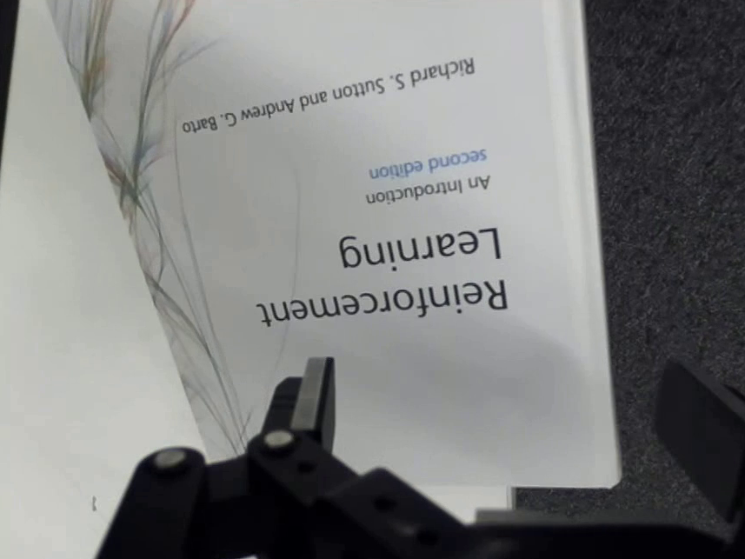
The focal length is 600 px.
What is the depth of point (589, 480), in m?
0.229
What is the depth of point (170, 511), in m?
0.094
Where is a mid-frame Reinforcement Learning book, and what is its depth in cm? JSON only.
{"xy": [386, 213], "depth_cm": 21.1}
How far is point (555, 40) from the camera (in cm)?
17.5
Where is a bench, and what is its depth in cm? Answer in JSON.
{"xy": [30, 508], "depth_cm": 40.8}
